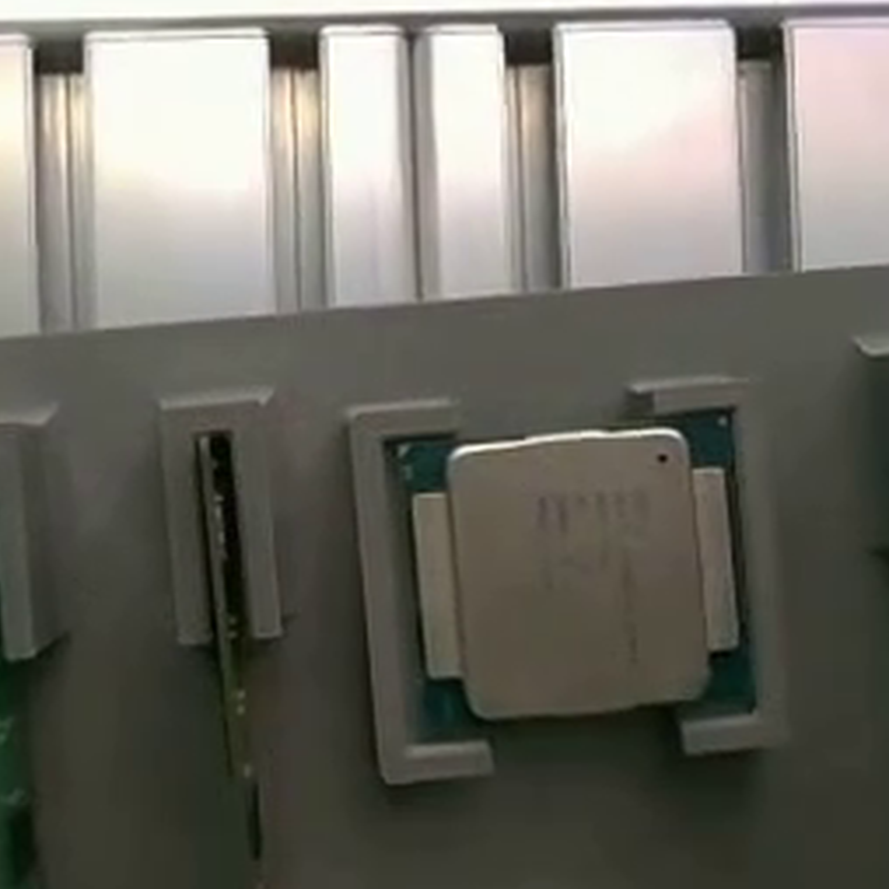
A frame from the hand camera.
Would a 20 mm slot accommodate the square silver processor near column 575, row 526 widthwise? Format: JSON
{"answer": false}
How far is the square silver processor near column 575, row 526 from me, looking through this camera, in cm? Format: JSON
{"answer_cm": 21.2}
